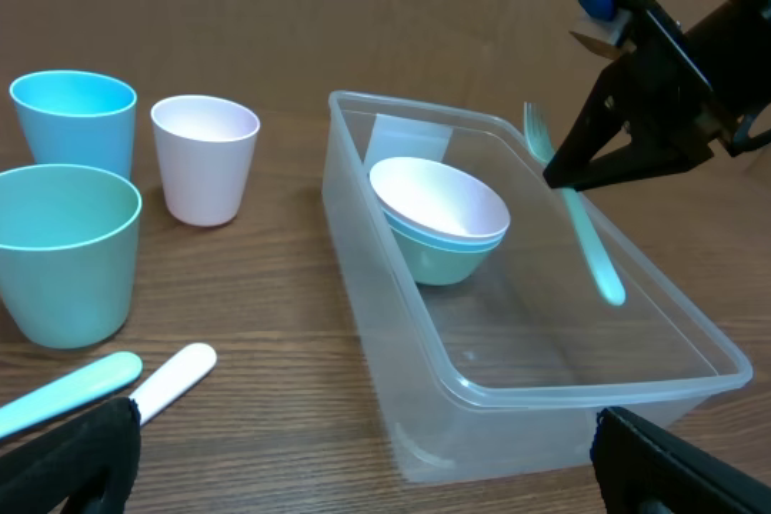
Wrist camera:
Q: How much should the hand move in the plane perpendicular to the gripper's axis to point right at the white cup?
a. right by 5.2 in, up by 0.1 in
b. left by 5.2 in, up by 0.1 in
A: b
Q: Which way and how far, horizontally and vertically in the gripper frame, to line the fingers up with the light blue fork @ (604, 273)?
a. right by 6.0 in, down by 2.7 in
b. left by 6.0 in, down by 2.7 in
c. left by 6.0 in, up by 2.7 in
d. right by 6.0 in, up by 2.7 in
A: a
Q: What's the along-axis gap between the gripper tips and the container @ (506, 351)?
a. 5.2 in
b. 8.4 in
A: b
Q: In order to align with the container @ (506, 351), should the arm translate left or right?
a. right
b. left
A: a
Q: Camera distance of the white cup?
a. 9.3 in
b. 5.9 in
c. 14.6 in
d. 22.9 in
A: c
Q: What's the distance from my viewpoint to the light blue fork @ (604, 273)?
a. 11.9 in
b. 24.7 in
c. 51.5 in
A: a
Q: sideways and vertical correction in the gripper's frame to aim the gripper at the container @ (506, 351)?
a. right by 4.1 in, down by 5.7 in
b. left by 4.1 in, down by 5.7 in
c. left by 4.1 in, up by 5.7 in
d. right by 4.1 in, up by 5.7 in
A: a
